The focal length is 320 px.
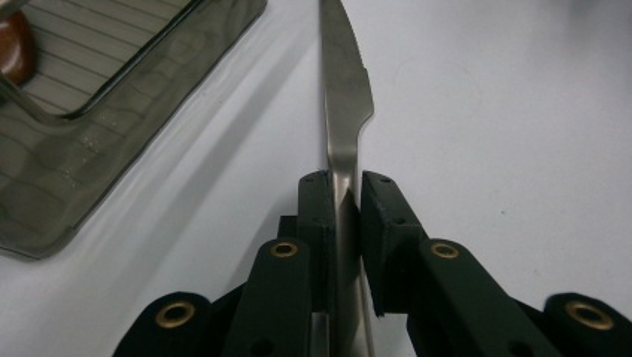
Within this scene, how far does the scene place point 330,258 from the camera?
0.074 metres

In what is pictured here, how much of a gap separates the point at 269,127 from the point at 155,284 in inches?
2.71

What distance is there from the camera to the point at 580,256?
11.1cm

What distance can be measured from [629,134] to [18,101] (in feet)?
0.691

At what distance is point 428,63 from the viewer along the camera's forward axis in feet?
0.493

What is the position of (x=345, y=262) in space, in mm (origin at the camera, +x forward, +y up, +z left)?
(86, -22, -8)

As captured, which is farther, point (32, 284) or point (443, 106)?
point (443, 106)

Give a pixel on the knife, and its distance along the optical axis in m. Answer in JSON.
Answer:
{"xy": [343, 97], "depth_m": 0.137}

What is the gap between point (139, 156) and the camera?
0.392 ft

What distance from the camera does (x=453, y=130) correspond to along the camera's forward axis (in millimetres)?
133

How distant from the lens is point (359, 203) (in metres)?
0.097

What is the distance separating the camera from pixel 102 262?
10.3 centimetres

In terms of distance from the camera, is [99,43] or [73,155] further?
[99,43]

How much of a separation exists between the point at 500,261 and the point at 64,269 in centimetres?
14.2

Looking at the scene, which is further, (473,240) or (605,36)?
(605,36)

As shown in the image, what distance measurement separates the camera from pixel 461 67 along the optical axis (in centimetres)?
15.0

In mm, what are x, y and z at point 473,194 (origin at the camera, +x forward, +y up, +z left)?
(120, -6, -58)

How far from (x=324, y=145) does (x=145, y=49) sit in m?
0.067
